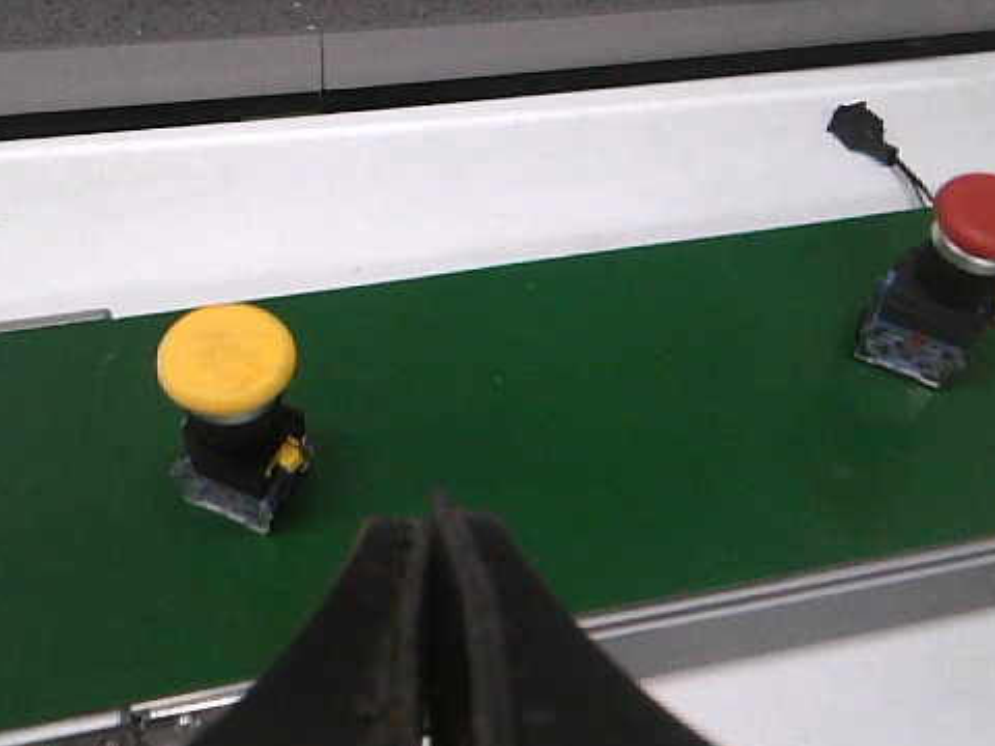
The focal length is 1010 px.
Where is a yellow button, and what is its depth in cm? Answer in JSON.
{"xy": [226, 359], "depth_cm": 27.7}
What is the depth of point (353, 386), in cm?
36.5
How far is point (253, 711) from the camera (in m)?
0.075
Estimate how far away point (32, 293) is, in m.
0.468
